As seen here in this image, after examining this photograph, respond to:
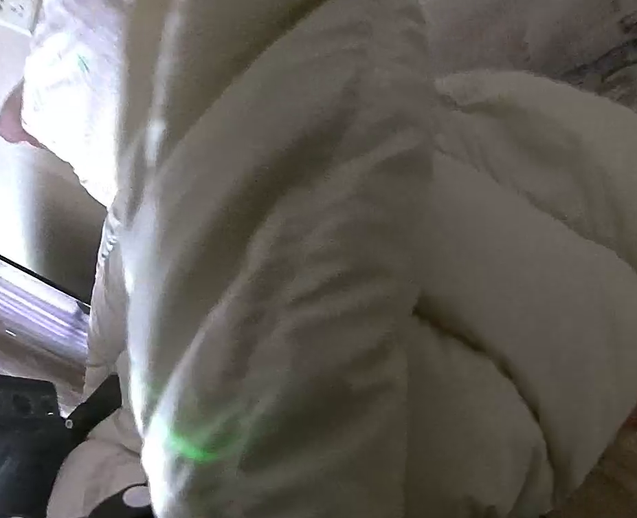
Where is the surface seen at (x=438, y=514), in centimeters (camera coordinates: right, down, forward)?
(2.1, 4.1, 5.8)

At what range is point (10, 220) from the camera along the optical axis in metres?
0.906

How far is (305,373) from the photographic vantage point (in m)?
0.055

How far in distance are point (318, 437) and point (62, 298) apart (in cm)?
97.1

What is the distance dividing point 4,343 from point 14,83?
322.4 centimetres

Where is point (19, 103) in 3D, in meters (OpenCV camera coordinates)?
(-0.427, -0.249, 0.480)

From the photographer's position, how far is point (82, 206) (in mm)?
782

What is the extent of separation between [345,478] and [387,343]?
0.020 metres

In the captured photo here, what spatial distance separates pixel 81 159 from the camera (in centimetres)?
46.4

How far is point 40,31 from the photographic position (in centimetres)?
33.3

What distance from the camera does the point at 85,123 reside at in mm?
405

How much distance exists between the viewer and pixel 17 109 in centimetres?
48.4

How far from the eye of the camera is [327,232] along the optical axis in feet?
0.196

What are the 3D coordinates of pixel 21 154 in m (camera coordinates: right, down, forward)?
(-0.580, -0.232, 0.676)

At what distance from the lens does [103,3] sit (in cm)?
28.1
